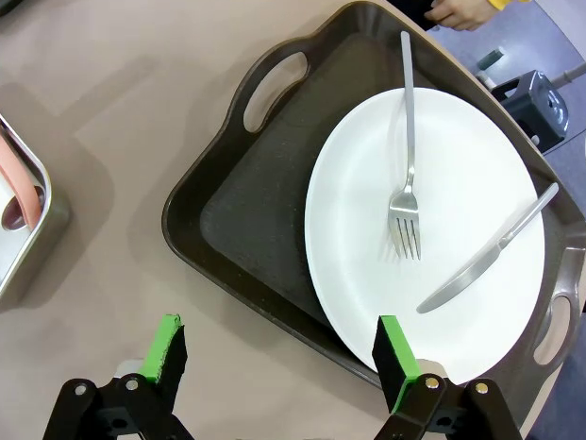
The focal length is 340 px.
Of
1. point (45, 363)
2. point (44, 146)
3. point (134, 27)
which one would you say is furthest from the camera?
point (134, 27)

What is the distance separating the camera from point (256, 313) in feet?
0.776

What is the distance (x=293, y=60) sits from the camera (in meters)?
0.270

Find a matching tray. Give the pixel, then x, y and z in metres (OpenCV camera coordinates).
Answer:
(235, 211), at (-0.041, -0.006, 0.244)

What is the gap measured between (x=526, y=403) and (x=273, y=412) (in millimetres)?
286

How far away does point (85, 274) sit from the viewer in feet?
0.705

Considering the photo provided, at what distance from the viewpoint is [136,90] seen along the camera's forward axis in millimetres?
240

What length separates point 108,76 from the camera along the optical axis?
23.7 cm

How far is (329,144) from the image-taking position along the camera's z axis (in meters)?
0.243

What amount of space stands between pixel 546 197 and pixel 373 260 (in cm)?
21.0

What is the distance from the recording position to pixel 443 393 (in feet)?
0.294

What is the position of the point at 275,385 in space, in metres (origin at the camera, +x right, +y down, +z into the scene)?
(-0.013, 0.122, 0.232)

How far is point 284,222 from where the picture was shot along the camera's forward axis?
0.250 metres

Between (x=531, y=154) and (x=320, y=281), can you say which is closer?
(x=320, y=281)

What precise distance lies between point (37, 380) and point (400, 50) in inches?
17.00

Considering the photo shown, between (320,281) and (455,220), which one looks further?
(455,220)

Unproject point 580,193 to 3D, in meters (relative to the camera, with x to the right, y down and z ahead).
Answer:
(1.725, -0.172, 1.527)

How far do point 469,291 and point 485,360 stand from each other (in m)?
0.066
